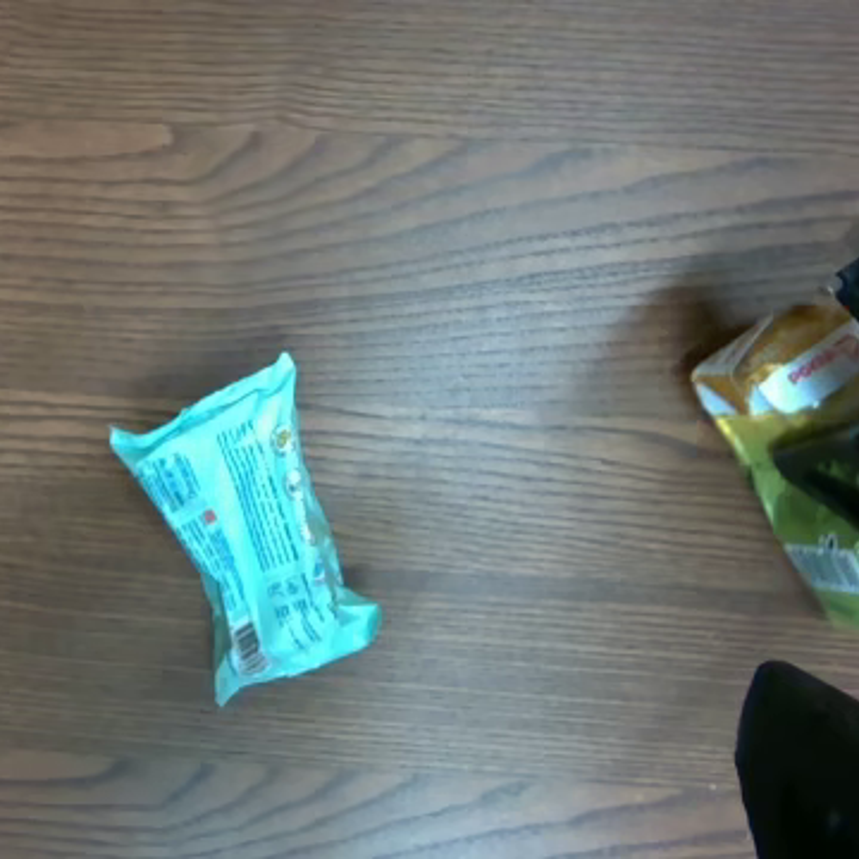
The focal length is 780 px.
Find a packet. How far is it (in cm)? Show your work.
Location: (215, 466)
Edges: (200, 401), (312, 670)
Apparent size = √((312 − 200)² + (670 − 401)²) = 291 px
Physical size ≈ 11.9 cm
Depth = focal length × physical size / apparent size = 780 × 11.9 / 291 = 31.9 cm
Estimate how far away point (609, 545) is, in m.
0.343
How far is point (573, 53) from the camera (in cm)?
34.3
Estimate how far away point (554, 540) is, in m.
0.343
